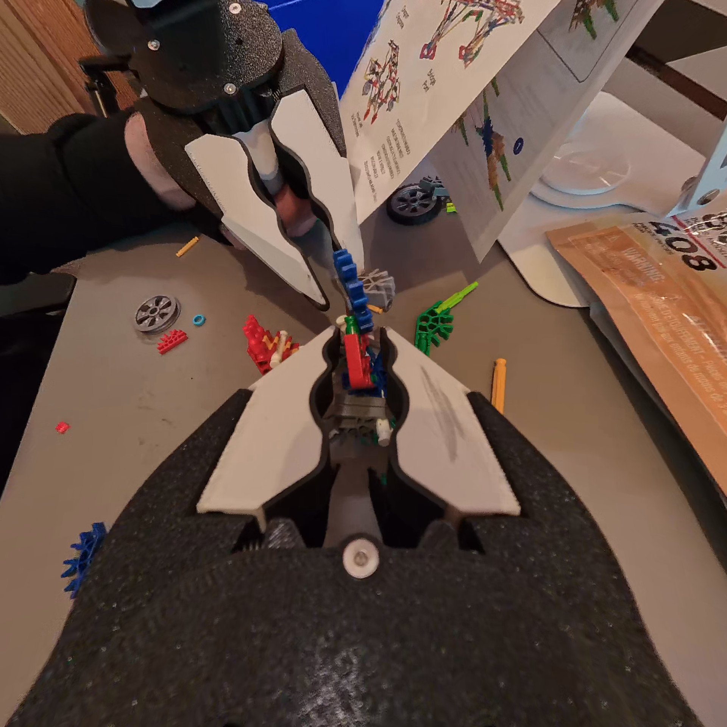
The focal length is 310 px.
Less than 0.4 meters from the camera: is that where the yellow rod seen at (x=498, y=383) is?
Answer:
Yes
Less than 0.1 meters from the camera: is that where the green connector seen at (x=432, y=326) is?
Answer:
No
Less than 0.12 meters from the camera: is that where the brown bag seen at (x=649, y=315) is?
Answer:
No
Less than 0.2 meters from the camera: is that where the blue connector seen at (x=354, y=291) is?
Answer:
Yes
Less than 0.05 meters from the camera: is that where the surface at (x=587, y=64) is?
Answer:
No
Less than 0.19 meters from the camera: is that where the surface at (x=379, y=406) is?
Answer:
Yes
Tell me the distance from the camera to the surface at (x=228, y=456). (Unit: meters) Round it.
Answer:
0.07 meters
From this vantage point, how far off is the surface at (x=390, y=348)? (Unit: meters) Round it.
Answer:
0.12 meters
